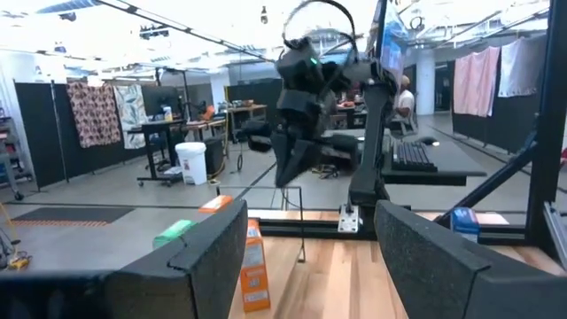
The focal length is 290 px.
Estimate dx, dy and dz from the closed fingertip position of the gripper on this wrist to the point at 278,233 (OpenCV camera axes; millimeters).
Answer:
(-30, 175, 671)

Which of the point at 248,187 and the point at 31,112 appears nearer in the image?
the point at 248,187

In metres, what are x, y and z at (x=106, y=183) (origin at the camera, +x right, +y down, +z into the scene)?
(-2.907, 0.352, 4.620)

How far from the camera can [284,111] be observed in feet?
1.381

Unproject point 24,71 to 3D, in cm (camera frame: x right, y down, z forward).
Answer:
(-420.3, -145.9, 456.6)

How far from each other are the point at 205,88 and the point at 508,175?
5.510 metres

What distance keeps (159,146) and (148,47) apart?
6.737 ft

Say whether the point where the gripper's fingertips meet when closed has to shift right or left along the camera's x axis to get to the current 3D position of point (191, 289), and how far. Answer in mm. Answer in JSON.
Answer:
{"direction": "left", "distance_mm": 30}

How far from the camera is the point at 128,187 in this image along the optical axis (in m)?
4.376

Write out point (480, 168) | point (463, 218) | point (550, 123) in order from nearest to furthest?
point (463, 218) → point (550, 123) → point (480, 168)

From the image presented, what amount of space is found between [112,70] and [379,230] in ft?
21.438

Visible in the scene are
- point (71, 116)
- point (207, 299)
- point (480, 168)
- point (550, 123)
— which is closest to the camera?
point (207, 299)

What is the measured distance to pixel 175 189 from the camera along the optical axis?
13.507 feet

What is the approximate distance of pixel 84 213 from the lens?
3.440 m

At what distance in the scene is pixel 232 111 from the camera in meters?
5.483

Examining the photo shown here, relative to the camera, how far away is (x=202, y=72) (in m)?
5.510

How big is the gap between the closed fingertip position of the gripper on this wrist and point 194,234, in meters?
0.048

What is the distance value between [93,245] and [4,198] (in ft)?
8.965

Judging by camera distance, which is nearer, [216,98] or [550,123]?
[550,123]

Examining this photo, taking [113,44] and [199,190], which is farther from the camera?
[113,44]

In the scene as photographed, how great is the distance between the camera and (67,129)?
15.748 feet

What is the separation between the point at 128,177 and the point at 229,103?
2.266 meters

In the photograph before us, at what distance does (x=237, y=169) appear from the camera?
476.8 cm

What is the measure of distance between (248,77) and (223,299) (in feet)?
19.097

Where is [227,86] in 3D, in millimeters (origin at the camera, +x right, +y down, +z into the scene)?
(-1123, -1448, 5481)

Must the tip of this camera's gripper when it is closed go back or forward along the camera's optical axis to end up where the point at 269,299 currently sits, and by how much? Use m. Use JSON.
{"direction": "forward", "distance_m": 0.355}

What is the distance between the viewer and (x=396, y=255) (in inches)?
3.50
